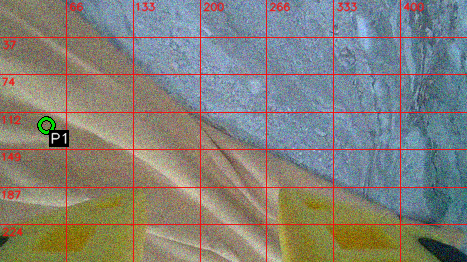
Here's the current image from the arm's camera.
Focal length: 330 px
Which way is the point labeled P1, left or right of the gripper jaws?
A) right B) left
B
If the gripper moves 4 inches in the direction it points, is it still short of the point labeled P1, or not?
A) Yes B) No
B
